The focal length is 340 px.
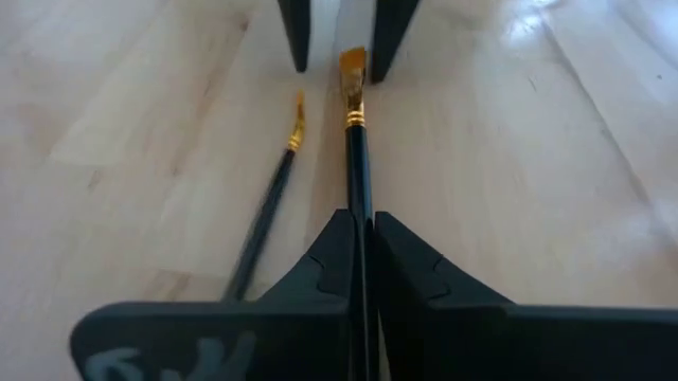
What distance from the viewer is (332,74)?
16.5 centimetres

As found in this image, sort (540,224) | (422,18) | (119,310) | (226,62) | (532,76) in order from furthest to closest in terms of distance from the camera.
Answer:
(422,18), (532,76), (226,62), (540,224), (119,310)

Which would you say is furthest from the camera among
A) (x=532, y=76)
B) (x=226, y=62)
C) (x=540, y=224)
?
(x=532, y=76)

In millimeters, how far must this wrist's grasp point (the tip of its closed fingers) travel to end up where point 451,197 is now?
42

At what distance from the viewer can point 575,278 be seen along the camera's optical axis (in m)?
0.11

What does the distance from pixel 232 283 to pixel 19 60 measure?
14.0cm

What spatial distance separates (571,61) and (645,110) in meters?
0.05

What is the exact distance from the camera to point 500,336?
3.7cm

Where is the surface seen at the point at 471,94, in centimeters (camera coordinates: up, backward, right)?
(4.8, -16.9, 6.7)

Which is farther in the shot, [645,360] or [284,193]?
[284,193]

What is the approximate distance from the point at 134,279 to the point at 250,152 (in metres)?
0.06

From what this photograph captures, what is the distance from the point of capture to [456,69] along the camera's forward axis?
181 millimetres

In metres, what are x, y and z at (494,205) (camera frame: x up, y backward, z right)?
(-0.005, -0.129, 0.060)

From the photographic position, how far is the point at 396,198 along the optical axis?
12.6cm

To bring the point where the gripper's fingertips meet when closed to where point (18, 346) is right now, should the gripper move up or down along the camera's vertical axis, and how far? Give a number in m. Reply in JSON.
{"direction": "down", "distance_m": 0.020}

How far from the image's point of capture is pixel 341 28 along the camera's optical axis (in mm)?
192

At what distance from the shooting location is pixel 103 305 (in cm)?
9.3

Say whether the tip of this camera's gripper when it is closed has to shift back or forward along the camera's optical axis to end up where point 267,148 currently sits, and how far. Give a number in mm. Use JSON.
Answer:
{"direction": "forward", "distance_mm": 23}

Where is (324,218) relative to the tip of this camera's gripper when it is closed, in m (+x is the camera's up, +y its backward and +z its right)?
(0.009, -0.007, -0.015)

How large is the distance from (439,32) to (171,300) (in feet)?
0.65

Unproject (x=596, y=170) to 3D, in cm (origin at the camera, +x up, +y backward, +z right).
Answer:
(0.9, -14.8, 11.3)

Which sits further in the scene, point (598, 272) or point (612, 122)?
point (612, 122)

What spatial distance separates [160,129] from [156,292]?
65 mm

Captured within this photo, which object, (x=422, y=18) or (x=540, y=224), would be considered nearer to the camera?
(x=540, y=224)

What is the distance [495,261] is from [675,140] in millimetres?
134

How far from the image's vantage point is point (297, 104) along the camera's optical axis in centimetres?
14.9

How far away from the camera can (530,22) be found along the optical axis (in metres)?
0.23
